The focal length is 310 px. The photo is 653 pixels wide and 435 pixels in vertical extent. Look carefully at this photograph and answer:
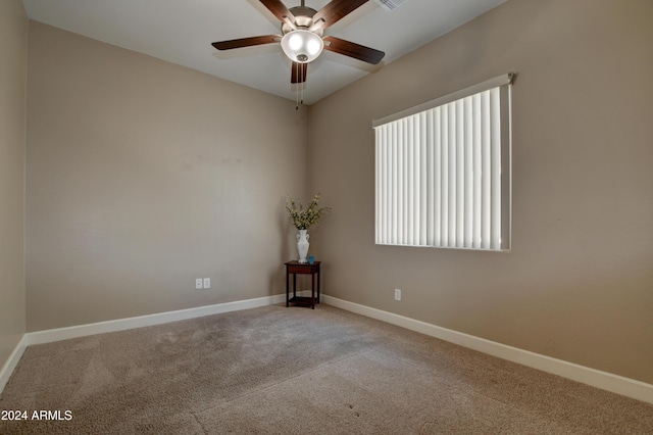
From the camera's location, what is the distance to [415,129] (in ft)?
10.5

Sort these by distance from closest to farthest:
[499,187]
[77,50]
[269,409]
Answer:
[269,409] → [499,187] → [77,50]

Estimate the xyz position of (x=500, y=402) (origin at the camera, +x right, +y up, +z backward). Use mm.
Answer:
(1053, -1121, -1849)

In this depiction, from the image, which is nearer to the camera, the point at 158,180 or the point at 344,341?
the point at 344,341

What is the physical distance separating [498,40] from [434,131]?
87 cm

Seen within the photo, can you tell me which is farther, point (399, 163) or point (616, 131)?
point (399, 163)

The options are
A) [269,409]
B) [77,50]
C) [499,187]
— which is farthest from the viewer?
[77,50]

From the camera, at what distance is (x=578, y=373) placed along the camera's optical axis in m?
2.11

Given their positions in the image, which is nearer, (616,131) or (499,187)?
(616,131)

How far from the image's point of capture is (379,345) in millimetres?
2746

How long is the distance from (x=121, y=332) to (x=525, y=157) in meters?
4.05

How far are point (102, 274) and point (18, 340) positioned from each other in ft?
2.55

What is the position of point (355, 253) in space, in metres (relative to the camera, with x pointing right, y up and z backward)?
(0.37, -0.46, -3.91)

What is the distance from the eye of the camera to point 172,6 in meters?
2.62

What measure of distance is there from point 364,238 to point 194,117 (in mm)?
2550

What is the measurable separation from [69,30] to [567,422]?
4966mm

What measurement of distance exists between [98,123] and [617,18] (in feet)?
14.4

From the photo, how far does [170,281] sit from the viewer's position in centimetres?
352

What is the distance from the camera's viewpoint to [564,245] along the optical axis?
7.20ft

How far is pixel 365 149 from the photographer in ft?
12.5

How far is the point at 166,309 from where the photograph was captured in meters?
3.48

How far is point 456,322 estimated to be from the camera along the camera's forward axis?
9.25 ft

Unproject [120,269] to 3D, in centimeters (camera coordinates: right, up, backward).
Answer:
(-216, -54, -321)
